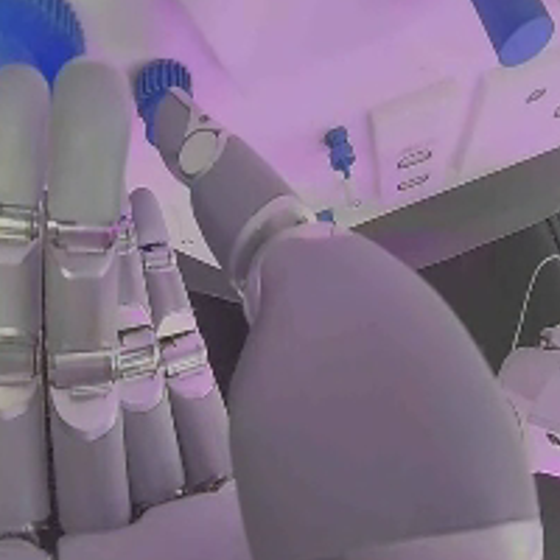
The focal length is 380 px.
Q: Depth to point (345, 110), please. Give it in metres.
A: Approximately 0.181 metres.
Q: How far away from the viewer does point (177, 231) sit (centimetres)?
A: Depth: 25.6 centimetres.
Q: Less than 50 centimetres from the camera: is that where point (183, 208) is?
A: yes
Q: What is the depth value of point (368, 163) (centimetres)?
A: I'd say 24.1 centimetres.
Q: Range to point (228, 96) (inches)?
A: Maybe 5.9 inches.
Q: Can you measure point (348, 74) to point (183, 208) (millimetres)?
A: It comes to 123 millimetres.
